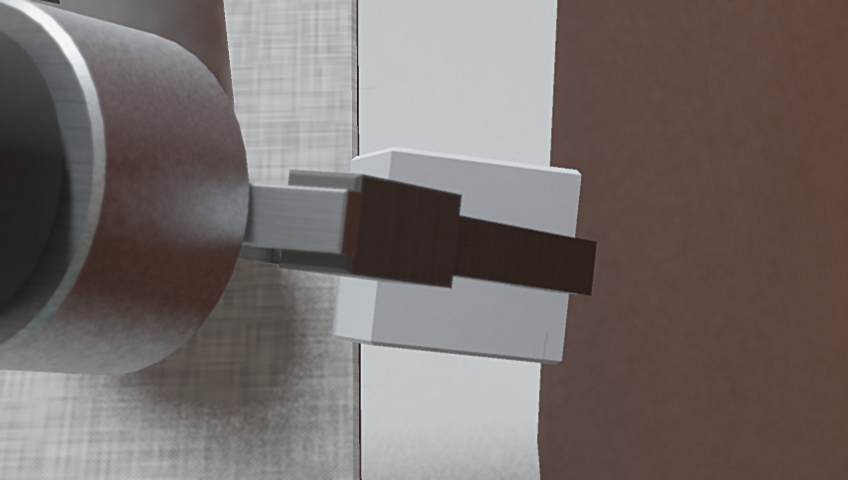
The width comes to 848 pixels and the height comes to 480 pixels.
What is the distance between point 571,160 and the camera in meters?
1.16

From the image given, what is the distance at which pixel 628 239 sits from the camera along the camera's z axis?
882mm

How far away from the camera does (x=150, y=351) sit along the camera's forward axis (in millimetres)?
405

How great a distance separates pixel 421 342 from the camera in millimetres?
505

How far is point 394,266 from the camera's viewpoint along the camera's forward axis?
1.347 ft

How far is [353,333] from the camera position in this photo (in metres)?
0.52

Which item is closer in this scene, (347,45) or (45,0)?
(45,0)

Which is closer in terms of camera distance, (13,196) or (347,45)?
(13,196)

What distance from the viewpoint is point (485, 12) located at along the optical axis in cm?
189.0

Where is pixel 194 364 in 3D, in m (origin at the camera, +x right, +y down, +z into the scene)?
(-0.078, 0.042, 0.697)

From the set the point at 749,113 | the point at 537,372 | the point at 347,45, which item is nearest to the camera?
the point at 749,113

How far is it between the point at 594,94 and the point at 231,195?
2.078ft

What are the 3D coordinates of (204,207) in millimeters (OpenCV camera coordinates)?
(-42, -6, 392)

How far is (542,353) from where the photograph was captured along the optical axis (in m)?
0.51

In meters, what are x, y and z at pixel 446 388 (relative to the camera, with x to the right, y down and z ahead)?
(0.017, 0.114, 1.578)

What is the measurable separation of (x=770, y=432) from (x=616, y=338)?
1.290ft

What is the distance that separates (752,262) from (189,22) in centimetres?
20.6

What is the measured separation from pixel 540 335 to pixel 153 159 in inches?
6.28

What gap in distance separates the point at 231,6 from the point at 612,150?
20.4cm

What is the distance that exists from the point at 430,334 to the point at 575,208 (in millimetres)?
49

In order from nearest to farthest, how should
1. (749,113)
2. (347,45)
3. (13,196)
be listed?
1. (13,196)
2. (749,113)
3. (347,45)

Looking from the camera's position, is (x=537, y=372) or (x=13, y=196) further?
(x=537, y=372)

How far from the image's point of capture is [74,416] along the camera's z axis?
26.85 inches
